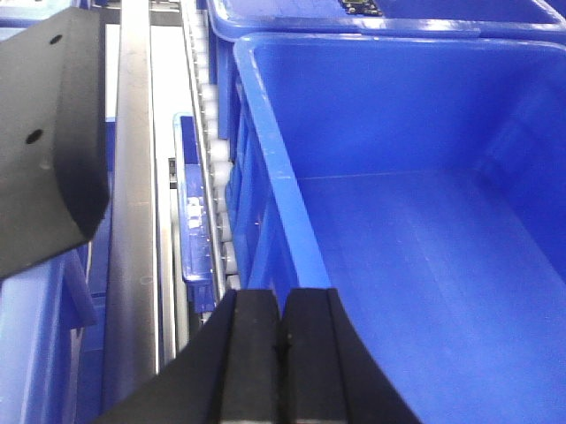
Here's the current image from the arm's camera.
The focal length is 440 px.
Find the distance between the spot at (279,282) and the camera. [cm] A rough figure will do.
25

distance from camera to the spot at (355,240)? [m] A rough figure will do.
0.43

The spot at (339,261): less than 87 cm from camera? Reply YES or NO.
YES

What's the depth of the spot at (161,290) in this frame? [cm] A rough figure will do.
36

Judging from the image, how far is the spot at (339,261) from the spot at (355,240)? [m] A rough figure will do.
0.03

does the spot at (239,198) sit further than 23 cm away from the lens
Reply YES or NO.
YES

